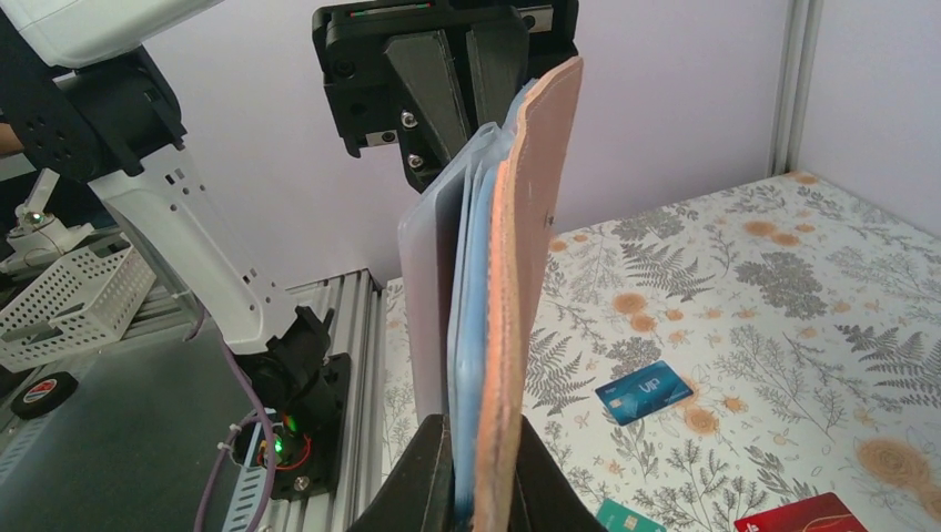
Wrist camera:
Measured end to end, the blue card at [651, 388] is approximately 8.6 centimeters.
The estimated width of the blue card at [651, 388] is 4.7 centimeters.
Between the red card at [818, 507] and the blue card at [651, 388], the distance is 16.5 centimeters.
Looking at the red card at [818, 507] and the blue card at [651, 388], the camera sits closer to the red card.
